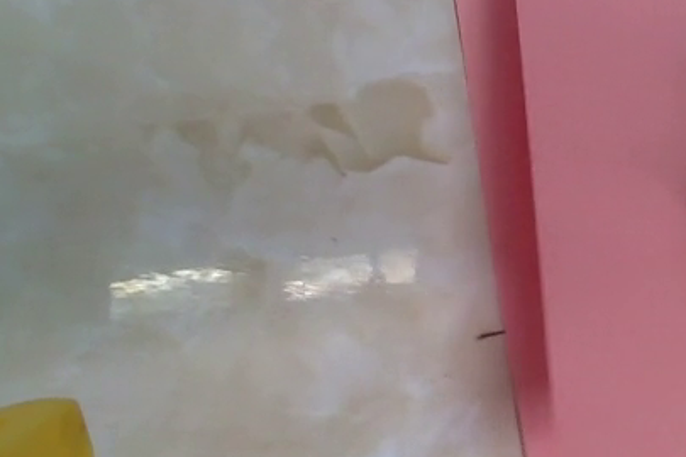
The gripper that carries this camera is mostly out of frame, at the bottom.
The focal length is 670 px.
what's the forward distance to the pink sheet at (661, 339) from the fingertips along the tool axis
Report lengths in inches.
Something like 2.6in.

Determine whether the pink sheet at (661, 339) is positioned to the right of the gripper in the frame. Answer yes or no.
yes

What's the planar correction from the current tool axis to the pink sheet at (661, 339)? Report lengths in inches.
Go 2.4in to the right and 1.4in down.

